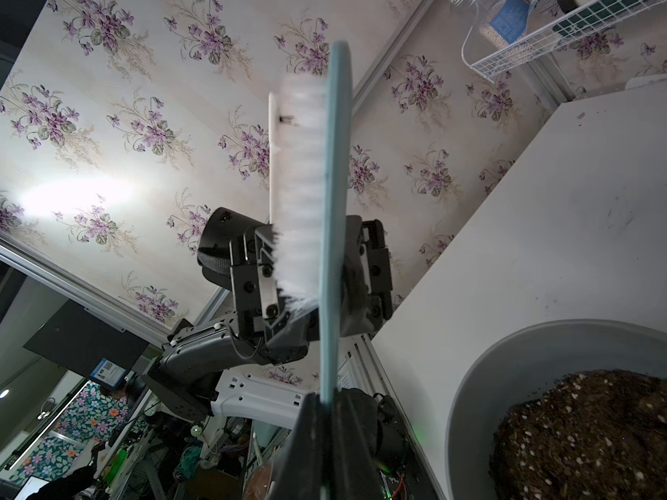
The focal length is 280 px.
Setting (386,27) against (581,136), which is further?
(386,27)

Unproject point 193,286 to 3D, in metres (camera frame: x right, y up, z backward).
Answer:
(-0.345, -0.084, -0.669)

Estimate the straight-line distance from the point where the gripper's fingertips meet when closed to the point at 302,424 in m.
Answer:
0.019

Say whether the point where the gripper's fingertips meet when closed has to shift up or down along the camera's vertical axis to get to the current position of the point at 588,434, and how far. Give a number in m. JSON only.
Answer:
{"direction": "down", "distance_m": 0.090}

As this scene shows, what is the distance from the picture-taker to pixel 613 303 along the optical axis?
1.210ft

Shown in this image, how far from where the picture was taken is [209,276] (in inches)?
10.51

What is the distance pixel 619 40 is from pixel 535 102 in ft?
0.505

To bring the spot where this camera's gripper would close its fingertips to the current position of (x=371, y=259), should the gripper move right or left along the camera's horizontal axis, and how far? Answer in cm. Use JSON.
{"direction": "right", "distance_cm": 2.8}

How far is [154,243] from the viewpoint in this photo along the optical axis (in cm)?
62.8

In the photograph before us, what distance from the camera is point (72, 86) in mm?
523

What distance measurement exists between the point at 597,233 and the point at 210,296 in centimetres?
74.5

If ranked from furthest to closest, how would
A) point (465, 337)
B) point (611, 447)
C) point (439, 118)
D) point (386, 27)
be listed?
point (439, 118)
point (386, 27)
point (465, 337)
point (611, 447)

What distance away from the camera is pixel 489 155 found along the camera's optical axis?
72.1 centimetres

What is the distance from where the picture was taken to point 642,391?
0.232 metres

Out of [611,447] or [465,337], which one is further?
[465,337]

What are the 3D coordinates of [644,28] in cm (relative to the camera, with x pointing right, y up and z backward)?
(54.9, 36.6, -52.8)

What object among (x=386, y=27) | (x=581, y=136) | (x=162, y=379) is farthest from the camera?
(x=386, y=27)

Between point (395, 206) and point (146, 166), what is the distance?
1.908 feet

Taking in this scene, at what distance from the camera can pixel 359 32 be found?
60.0 cm

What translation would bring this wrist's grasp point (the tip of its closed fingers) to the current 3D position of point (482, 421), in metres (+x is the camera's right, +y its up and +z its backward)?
(0.151, -0.106, -0.190)

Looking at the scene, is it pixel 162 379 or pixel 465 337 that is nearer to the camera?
pixel 162 379

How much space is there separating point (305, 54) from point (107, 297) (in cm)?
68.3

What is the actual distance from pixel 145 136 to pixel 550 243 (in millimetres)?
787

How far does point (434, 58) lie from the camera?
642 millimetres

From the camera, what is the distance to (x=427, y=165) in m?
0.706

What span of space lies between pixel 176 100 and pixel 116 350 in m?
0.595

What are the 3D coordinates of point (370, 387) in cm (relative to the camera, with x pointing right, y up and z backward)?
(8.0, -28.1, -62.0)
